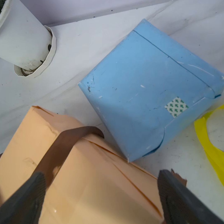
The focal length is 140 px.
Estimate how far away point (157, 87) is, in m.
0.17
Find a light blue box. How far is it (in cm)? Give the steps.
Location: (151, 89)
Opposite edges: (108, 130), (189, 51)
Size in the image = sqrt((189 - 108)**2 + (130 - 51)**2) = 113 px
Actual size ~ 13.2 cm
Distance from the camera = focal length * actual size / size in the image = 140 * 13.2 / 113 = 16.4 cm
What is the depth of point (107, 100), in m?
0.19
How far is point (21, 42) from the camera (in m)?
0.34
